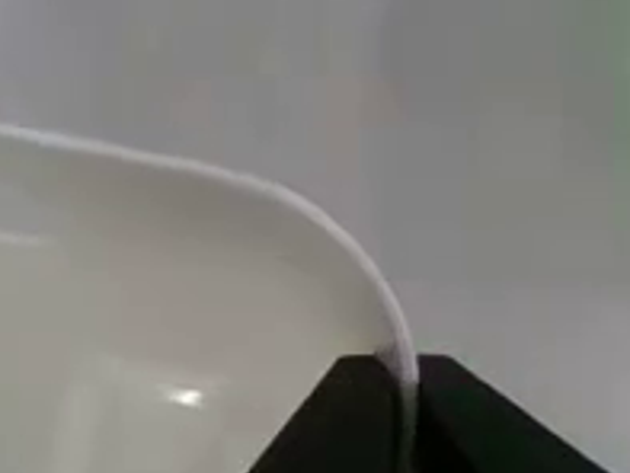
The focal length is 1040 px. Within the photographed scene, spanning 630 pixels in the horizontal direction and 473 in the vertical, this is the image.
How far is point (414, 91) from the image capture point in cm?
22.1

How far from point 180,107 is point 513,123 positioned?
0.07 meters

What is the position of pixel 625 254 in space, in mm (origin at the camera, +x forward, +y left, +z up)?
(215, -65, -4)

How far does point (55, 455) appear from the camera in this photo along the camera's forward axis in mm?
180

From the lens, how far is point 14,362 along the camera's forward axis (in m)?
0.18

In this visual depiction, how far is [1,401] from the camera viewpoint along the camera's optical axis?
18.2cm

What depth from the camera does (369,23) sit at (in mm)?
225

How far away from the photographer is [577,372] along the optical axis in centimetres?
20.5

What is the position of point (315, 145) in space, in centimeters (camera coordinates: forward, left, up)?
(21.3, 0.0, 1.9)

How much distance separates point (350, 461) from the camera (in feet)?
0.26

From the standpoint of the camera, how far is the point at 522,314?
0.21m

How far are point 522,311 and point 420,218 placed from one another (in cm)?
2.8

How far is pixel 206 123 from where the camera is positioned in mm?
212

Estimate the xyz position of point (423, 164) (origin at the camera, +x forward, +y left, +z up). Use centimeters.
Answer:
(21.5, -2.3, 1.5)
